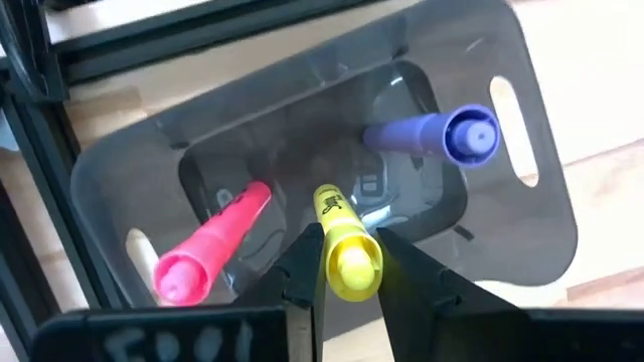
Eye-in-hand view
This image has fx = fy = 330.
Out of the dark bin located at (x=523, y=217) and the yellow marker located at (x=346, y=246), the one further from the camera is the dark bin.
